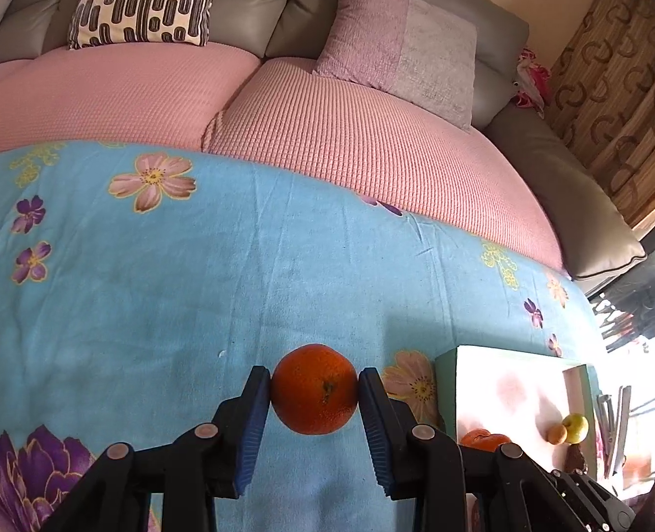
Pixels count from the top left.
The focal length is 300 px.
Query: How far does the camera sit from the spot at (320, 51)?
Result: ~649 mm
Query: Estimate how far from the lens the spot at (392, 476) is.
Result: ~58 mm
Query: Estimate the distance that separates the spot at (320, 51) and the spot at (560, 342).
Result: ~822 mm
Query: Let me know the depth of the spot at (112, 276).
Result: ~186 mm
Query: How far from the camera would you say the spot at (417, 292) is?
Result: ~286 mm
Query: What's the range from the camera to the spot at (196, 348)?
Result: ~185 mm
Query: If I'm looking through this camera, how far away is the spot at (226, 149)?
Result: ~355 mm
Query: The spot at (560, 342) — depth?
Result: ~344 mm
